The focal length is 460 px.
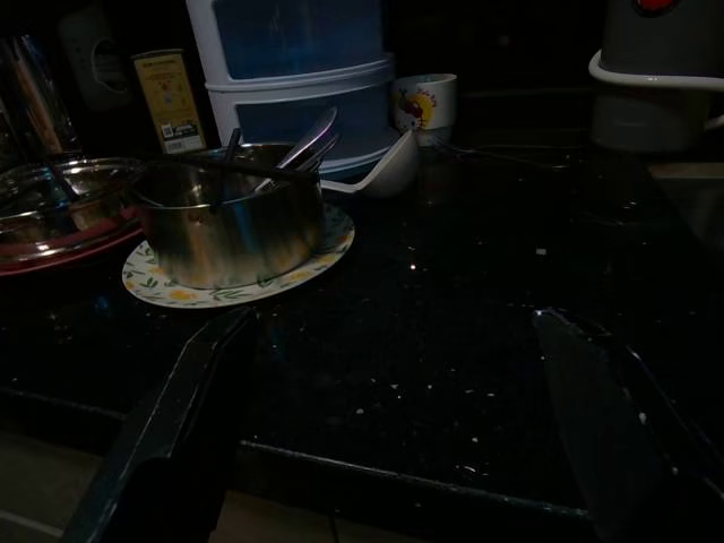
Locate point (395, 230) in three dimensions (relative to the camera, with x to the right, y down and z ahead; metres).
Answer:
(0.025, -0.031, 0.397)

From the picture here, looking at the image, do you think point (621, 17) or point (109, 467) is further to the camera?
point (621, 17)

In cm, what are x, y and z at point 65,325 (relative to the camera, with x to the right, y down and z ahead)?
(-21.2, 4.2, 32.2)

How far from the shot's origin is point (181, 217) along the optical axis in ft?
0.99

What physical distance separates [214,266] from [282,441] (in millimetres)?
151

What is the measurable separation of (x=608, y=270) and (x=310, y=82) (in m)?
0.33

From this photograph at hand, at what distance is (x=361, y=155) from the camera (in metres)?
0.53

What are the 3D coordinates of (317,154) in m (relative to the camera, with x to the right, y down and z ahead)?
(-0.039, -0.089, 0.366)

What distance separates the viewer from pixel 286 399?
0.782 feet

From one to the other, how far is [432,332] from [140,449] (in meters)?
0.22

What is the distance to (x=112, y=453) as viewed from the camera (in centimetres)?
6.4

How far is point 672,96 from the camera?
45.7 centimetres

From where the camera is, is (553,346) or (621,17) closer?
(553,346)

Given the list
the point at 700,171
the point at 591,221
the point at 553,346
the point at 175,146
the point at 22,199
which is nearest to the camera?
the point at 553,346

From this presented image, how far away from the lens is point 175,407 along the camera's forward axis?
0.07 metres

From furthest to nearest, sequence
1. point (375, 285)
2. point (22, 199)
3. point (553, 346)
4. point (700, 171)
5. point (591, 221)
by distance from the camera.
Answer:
point (700, 171), point (22, 199), point (591, 221), point (375, 285), point (553, 346)

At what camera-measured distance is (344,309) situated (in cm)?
30.5

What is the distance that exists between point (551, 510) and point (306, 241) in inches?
9.36

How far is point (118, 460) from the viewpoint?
0.205ft

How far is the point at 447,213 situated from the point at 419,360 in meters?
0.20

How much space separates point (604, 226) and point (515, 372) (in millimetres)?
192

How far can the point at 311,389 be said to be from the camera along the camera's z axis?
0.24 meters
